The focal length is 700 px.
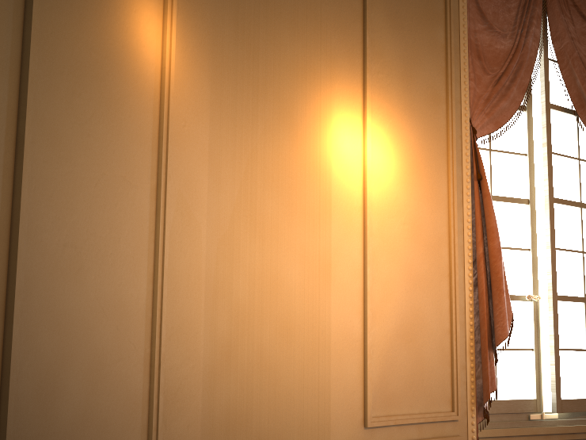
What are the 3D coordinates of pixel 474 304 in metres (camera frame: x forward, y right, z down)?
(3.95, 1.04, 0.48)

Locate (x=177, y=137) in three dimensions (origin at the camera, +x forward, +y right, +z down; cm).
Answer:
(245, -39, -28)

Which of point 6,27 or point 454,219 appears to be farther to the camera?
point 454,219

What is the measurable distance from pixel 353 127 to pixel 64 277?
6.42ft

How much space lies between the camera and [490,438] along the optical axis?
157 inches

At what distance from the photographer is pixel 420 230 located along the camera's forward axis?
3.71 metres

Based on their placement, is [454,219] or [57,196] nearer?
[57,196]

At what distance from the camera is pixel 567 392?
414 cm

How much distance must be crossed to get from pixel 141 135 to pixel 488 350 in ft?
7.77

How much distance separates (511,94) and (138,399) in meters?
3.01

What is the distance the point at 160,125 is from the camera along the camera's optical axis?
92.5 inches

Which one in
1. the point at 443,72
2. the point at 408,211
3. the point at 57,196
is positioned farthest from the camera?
the point at 443,72

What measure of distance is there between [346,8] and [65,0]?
6.26ft

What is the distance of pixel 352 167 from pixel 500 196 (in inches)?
53.7

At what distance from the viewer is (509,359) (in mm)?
4161

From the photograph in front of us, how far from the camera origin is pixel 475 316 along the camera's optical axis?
3.94 meters

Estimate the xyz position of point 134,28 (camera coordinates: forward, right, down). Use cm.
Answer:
(226, -48, -58)

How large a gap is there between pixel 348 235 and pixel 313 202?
0.90ft

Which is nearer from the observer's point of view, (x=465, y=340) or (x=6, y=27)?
(x=6, y=27)

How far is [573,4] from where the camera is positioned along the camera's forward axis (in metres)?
4.59

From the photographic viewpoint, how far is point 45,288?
5.77 ft

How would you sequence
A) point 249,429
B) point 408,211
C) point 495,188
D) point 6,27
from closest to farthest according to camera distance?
point 6,27, point 249,429, point 408,211, point 495,188

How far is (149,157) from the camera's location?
2.28 metres
